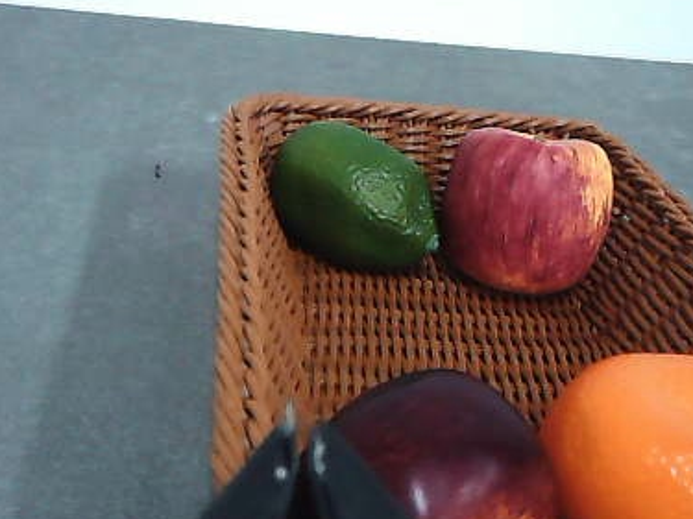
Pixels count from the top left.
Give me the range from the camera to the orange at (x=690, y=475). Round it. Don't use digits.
twenty-two centimetres
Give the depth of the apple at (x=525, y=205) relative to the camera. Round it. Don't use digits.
thirty-four centimetres
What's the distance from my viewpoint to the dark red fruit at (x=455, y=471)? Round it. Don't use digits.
twenty centimetres
